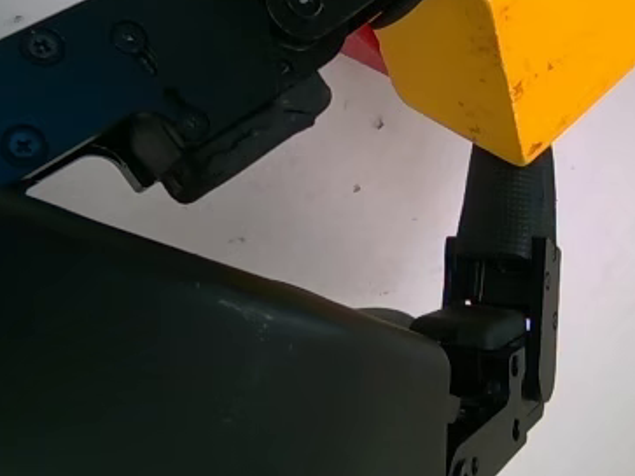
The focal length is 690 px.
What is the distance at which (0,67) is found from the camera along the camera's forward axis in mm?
71

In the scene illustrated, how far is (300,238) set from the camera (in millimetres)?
255

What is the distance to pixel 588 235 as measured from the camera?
35.9 cm

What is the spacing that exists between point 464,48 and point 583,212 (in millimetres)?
243

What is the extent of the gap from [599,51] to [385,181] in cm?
13.0

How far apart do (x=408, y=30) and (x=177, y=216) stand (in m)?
0.109

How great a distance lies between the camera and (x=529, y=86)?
0.131 meters

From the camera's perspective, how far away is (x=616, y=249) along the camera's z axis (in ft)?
1.250

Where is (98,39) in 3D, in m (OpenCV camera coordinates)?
(-0.024, -0.022, 0.076)

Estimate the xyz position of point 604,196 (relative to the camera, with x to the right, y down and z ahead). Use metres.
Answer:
(0.152, -0.021, 0.350)

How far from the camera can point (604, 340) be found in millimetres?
425

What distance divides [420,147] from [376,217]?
0.106ft

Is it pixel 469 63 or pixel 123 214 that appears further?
pixel 123 214

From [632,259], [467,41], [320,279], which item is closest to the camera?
[467,41]

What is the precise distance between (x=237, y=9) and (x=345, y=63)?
150 mm

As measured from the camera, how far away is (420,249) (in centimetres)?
29.3

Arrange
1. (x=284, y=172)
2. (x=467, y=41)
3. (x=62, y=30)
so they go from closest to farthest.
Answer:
(x=62, y=30)
(x=467, y=41)
(x=284, y=172)

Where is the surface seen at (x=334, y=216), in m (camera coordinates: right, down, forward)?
(0.007, -0.008, 0.258)

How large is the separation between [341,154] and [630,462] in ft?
1.450

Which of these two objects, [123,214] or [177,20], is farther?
[123,214]

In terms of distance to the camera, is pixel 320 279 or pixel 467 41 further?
pixel 320 279

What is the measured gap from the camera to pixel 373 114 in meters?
0.245

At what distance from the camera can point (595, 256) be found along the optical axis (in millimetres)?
372
